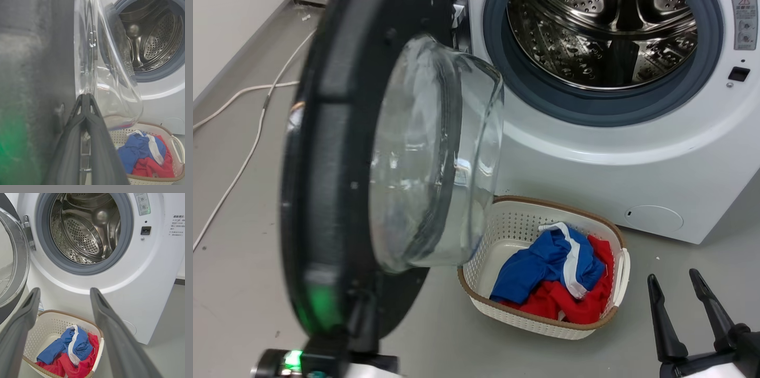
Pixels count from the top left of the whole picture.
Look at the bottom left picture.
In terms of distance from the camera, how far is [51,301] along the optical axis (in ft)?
2.116

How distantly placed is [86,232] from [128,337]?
80.3 cm

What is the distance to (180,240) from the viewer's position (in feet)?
1.156

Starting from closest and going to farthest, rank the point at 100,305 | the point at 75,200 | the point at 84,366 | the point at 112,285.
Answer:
the point at 100,305
the point at 84,366
the point at 112,285
the point at 75,200

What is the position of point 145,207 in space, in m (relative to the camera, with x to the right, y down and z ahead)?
(0.131, -0.196, 0.348)

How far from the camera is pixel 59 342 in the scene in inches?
20.37

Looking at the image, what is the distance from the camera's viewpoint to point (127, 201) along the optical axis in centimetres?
35.1

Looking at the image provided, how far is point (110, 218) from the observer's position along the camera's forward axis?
72.8cm

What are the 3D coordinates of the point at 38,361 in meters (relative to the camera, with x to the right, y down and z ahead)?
(-0.204, 0.296, 0.455)

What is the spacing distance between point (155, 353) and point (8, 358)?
0.672 meters

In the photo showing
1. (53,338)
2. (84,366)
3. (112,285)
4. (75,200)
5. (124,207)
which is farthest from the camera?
(75,200)

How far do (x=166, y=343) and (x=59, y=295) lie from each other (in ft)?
1.730

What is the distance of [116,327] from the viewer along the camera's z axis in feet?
0.256

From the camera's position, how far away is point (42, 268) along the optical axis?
0.557m

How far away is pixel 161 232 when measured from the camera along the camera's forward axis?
1.184 feet

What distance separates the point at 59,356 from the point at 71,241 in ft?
2.243

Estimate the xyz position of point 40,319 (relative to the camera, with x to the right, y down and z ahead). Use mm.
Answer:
(-234, 156, 551)

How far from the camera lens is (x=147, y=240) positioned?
38.8cm

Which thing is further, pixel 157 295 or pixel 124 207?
pixel 157 295

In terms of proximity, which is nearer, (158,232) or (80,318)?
(158,232)

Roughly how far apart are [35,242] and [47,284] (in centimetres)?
19.9

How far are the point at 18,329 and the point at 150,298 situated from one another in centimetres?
46.1

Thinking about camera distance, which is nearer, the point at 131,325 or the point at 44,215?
the point at 44,215
